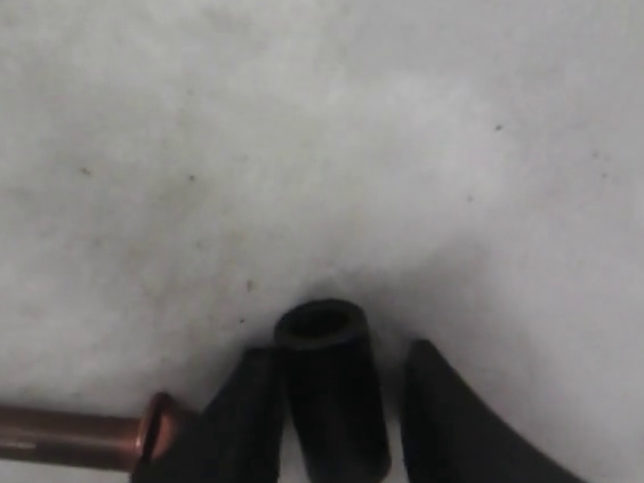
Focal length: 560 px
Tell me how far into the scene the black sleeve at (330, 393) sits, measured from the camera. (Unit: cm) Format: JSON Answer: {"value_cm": 9.8}
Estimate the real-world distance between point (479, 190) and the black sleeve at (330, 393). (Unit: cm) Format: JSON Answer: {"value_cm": 4.5}
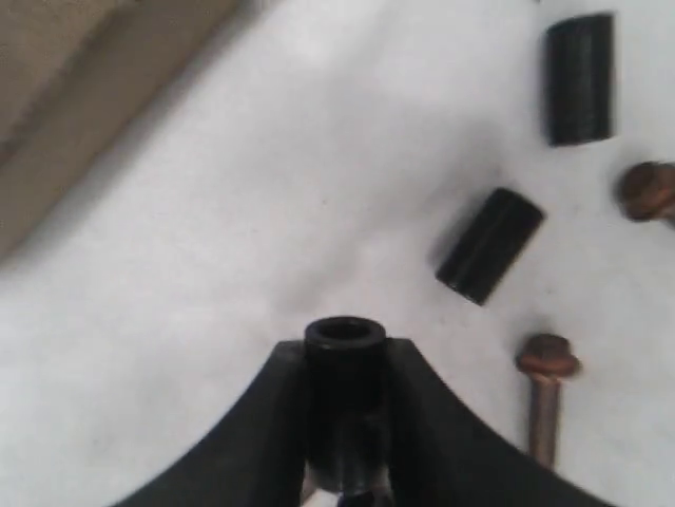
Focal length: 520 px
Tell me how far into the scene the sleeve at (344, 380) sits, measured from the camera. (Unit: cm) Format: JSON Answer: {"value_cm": 10.3}
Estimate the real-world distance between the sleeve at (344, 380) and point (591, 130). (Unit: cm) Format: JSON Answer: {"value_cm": 14.3}
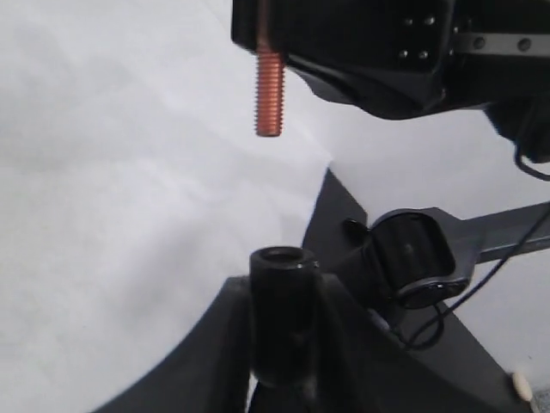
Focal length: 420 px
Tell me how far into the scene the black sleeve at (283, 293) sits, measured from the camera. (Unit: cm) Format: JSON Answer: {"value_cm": 10.4}
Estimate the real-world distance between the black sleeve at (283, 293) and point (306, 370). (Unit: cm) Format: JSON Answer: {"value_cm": 2.2}
